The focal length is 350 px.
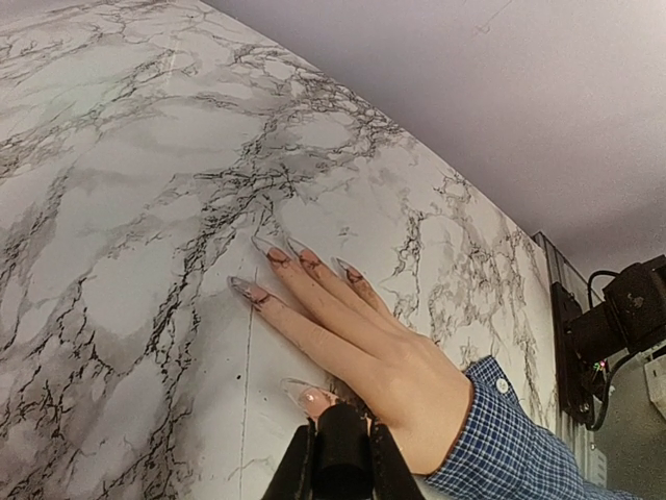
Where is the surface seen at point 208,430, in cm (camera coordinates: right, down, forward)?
(-6.0, 8.0, 14.1)

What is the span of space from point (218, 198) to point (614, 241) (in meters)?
0.59

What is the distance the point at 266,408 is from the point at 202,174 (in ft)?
0.52

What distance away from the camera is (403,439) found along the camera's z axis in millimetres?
160

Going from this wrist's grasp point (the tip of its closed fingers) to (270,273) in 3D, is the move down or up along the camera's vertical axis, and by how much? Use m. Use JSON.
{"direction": "up", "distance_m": 0.043}

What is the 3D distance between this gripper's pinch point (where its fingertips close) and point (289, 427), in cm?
7.9

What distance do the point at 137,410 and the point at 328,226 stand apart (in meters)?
0.18

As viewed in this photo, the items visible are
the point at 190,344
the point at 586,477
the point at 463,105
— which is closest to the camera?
the point at 190,344

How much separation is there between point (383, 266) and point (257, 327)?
11.6 cm

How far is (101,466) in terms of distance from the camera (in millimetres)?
106

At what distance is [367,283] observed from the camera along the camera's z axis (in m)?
0.23

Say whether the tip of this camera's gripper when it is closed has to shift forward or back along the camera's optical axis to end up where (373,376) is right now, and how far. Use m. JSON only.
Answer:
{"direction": "forward", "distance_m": 0.078}

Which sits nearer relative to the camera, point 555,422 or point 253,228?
point 253,228

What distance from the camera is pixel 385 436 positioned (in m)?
0.08

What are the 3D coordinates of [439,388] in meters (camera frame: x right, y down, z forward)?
(0.055, 0.072, 0.179)

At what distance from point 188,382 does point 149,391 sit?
0.02 metres

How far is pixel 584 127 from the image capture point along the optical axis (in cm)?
39.0

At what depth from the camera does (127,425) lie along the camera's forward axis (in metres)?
0.12

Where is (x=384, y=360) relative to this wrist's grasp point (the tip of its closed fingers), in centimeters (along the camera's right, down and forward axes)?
(2.3, 0.1, 8.4)

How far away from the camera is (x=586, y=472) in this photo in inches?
9.80

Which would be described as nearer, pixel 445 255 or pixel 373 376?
pixel 373 376

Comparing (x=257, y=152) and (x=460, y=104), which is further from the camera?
(x=460, y=104)

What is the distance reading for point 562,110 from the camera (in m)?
0.39

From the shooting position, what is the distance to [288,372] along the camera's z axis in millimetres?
179

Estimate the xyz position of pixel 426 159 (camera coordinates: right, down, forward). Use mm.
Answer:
(109, -122, 422)

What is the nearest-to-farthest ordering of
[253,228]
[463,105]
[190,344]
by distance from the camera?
1. [190,344]
2. [253,228]
3. [463,105]
